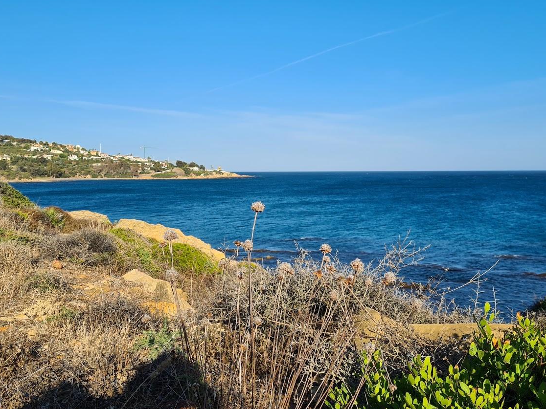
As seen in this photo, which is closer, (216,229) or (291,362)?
(291,362)

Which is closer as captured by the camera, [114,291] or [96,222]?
[114,291]

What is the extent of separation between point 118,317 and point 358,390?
3.64 m

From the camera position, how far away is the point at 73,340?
422cm

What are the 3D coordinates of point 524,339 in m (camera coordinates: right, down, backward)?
(1.51, 0.81, -2.43)

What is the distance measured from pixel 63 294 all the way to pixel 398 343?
16.4 feet

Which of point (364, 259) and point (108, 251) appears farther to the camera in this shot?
point (364, 259)

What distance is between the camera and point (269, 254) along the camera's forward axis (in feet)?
63.3

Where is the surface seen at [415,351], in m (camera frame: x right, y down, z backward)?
(1.21, 1.24, -3.46)

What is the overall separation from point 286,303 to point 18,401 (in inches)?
96.3

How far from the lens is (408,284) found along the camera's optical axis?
6215 mm

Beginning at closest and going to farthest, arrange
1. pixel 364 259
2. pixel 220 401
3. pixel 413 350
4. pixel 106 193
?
pixel 220 401 → pixel 413 350 → pixel 364 259 → pixel 106 193

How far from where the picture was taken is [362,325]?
4404 mm

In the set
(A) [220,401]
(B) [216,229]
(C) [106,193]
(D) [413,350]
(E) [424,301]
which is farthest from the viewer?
(C) [106,193]

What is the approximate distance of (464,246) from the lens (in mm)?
23217

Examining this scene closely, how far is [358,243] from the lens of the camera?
23.1 m

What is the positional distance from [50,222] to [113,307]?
9846 mm

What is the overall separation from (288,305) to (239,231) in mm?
20967

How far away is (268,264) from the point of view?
54.7 feet

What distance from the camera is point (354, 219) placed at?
34265 millimetres

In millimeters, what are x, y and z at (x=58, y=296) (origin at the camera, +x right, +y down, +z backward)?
(-3169, 1360, -6185)

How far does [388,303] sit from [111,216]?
127 ft

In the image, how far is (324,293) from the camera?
4.66 m
